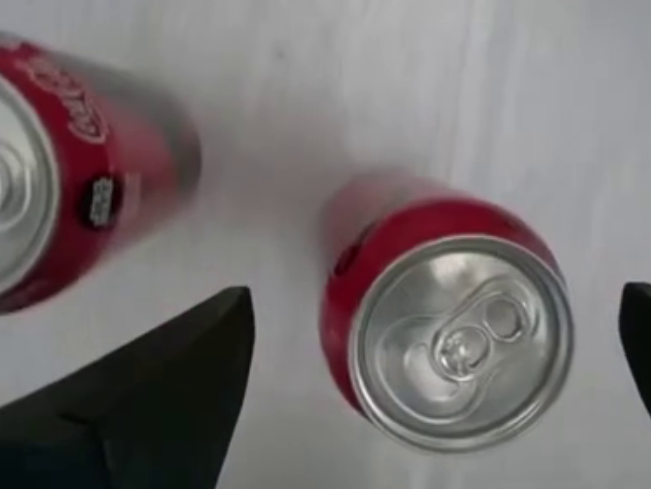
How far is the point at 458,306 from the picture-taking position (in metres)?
0.122

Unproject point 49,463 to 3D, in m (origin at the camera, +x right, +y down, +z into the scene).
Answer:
(-0.025, 0.020, 0.055)

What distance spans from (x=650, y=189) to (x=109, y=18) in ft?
0.784

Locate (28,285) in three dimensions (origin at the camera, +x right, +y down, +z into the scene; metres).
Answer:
(-0.054, 0.007, 0.110)

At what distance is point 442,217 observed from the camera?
126mm

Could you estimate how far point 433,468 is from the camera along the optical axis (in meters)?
0.260

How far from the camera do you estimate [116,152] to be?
11.9 centimetres

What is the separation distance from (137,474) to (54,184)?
57mm

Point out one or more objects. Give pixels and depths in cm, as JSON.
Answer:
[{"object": "upright red can", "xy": [449, 322], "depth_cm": 12.2}]

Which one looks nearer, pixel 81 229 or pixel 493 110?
pixel 81 229

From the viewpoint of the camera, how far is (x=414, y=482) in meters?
0.260

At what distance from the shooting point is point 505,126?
235 millimetres

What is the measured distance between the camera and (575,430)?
261 millimetres

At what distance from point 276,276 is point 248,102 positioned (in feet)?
0.237

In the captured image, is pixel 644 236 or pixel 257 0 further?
pixel 644 236

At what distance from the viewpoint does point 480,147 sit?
0.236 m

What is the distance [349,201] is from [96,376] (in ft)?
0.561

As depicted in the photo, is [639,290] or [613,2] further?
[613,2]
